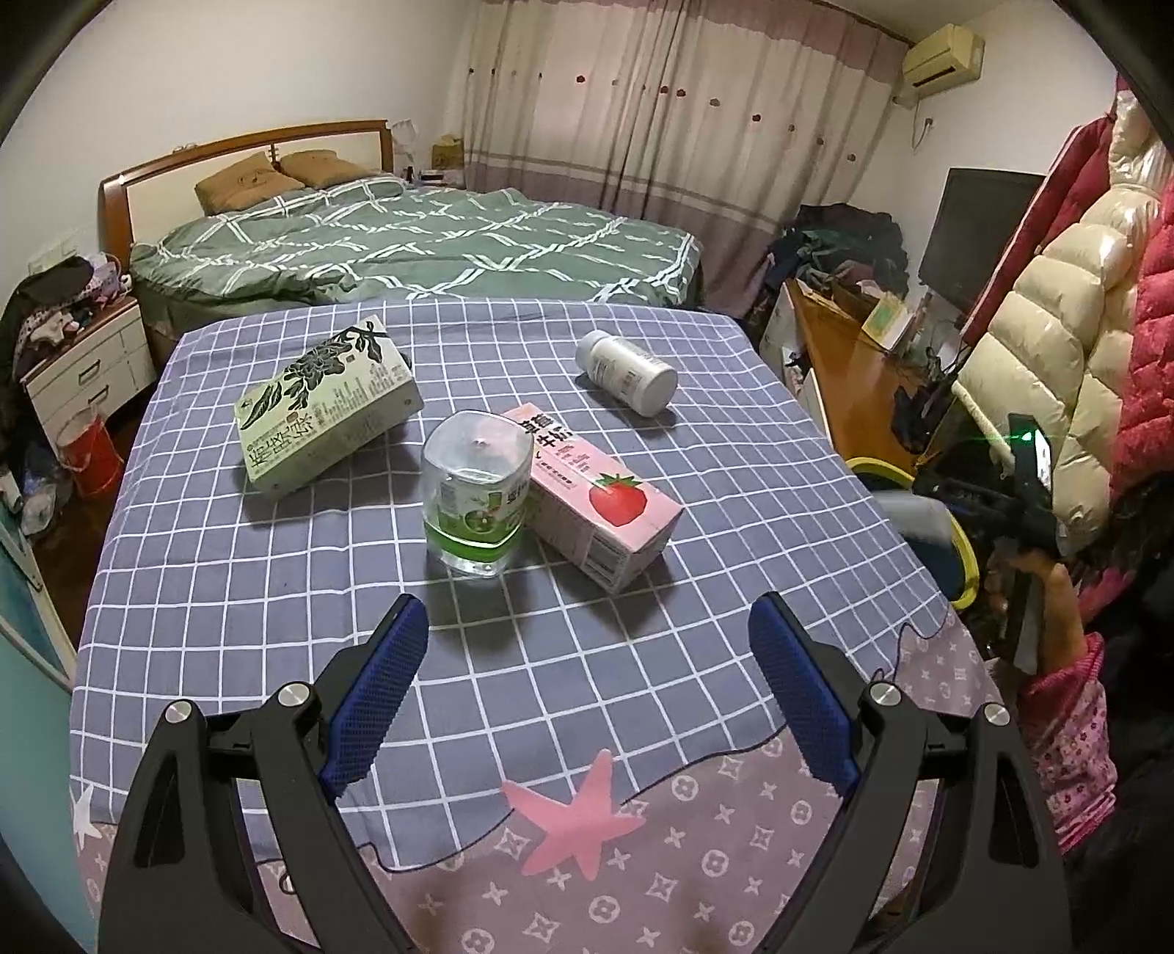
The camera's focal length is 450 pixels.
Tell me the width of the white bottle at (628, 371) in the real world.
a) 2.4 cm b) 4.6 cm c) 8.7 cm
b

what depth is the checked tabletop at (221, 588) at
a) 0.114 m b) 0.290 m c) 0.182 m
c

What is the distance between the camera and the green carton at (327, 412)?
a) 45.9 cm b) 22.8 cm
b

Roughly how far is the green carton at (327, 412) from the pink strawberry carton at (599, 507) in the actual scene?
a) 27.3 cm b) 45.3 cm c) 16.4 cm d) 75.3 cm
c

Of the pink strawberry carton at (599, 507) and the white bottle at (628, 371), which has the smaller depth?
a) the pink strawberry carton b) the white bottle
a

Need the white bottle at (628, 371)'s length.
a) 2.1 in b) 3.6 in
b

